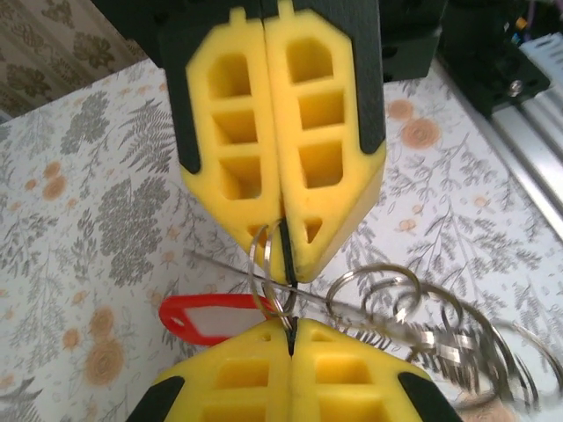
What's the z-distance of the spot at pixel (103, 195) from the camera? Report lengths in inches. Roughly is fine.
18 in.
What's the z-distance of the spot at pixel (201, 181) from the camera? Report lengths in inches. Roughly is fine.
3 in.
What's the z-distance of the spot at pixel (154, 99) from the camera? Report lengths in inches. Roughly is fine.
21 in.
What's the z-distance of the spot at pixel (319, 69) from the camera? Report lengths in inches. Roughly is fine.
3 in.
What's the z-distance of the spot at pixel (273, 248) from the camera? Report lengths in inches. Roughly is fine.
3 in.
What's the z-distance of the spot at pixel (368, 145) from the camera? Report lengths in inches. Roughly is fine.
3 in.
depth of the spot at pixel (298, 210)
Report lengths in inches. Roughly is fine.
3 in.
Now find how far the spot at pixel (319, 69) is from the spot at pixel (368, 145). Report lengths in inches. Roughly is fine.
1 in.
